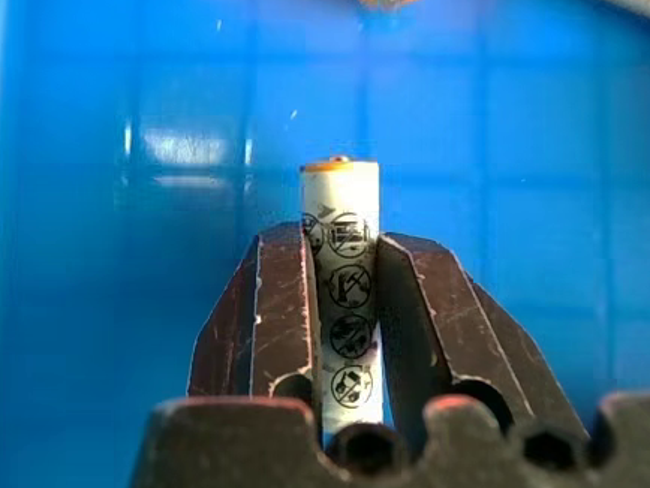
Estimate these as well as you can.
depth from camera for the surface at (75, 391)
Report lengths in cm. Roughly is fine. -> Close to 11cm.
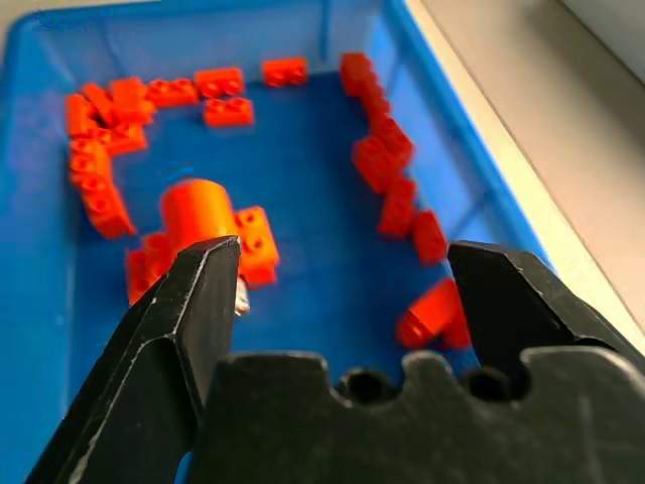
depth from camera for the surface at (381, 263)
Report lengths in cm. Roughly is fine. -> Close to 22cm.
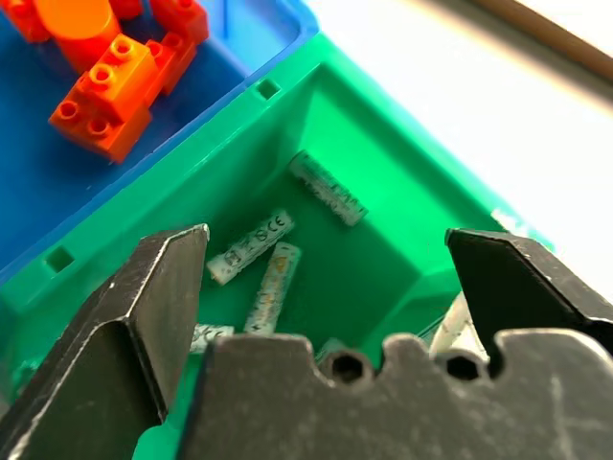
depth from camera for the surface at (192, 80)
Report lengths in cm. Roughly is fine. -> Close to 20cm.
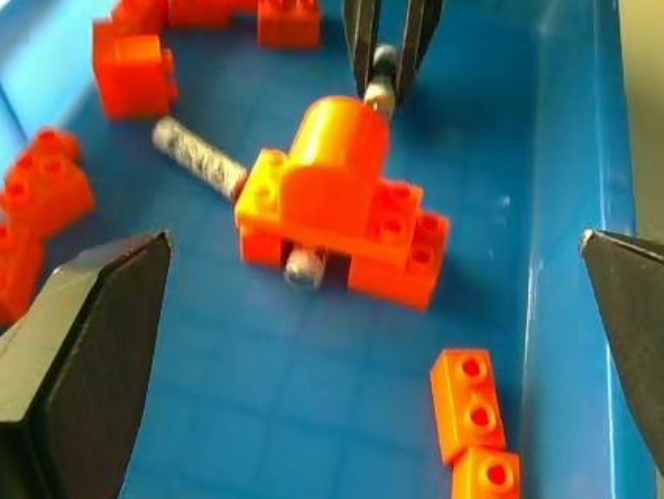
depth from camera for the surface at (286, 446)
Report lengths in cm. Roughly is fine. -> Close to 19cm.
